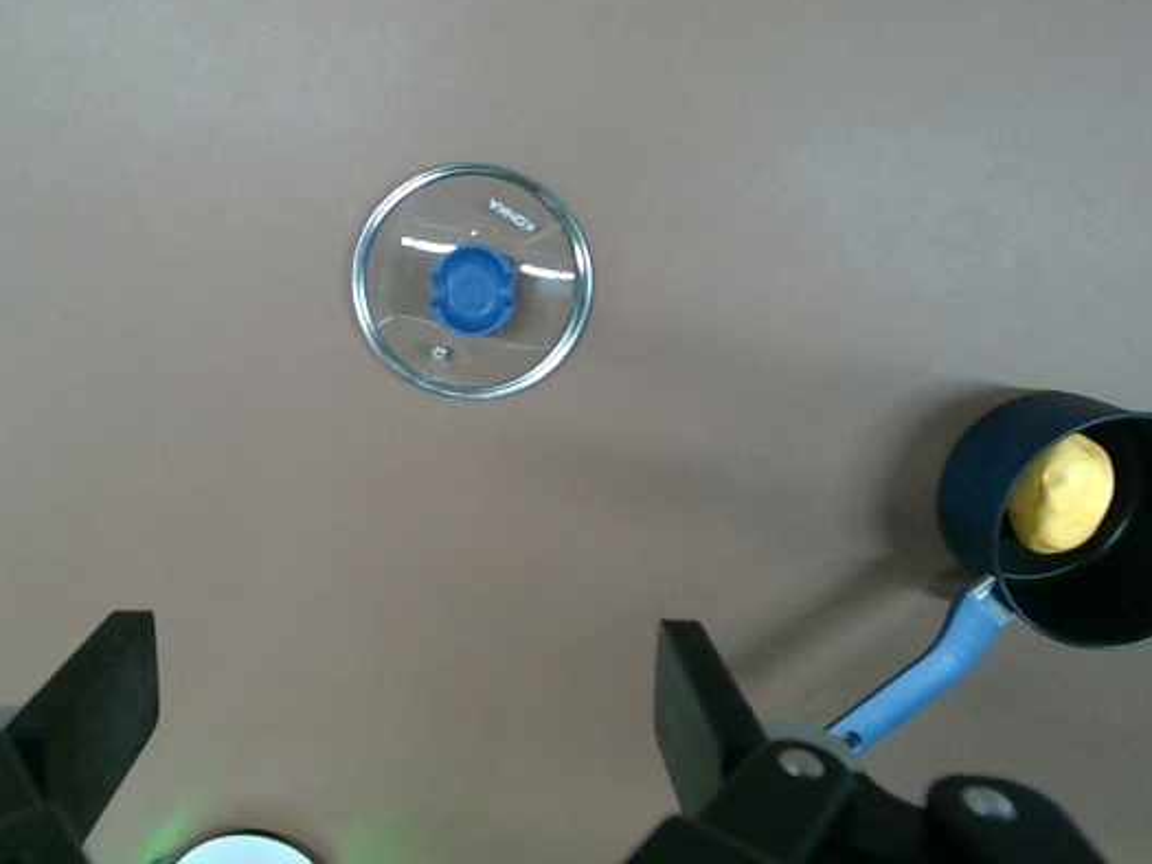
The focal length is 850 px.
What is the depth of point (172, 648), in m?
0.676
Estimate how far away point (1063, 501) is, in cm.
61.1
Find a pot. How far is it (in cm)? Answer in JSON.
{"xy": [999, 481], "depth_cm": 57.7}
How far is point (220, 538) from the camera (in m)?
0.659
